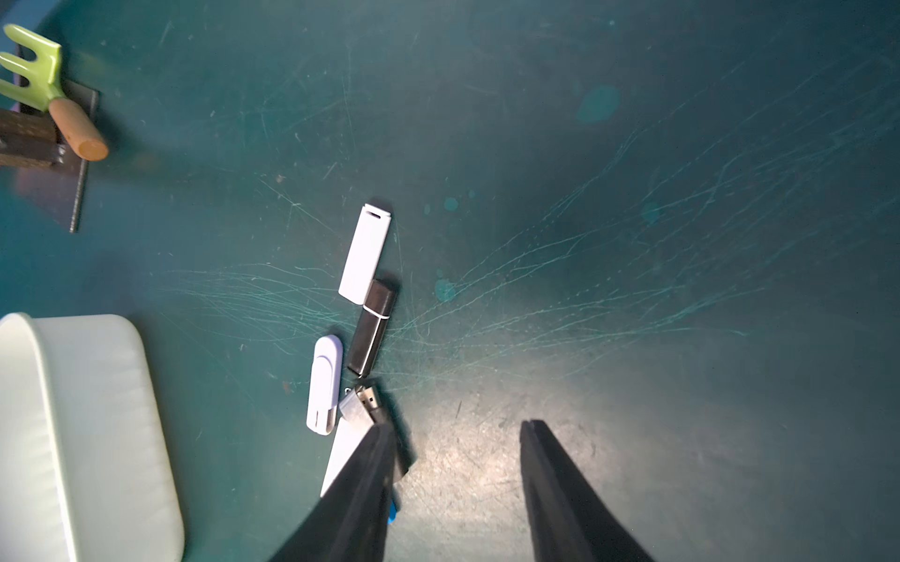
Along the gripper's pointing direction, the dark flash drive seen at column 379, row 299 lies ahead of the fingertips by 0.101 meters.
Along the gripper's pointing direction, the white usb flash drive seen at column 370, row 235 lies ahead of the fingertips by 0.122 meters.
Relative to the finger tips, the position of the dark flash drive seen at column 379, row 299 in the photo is higher.
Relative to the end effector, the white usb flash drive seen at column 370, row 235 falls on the left.
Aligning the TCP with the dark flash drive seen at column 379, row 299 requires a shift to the left.
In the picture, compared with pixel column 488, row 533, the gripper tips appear higher.
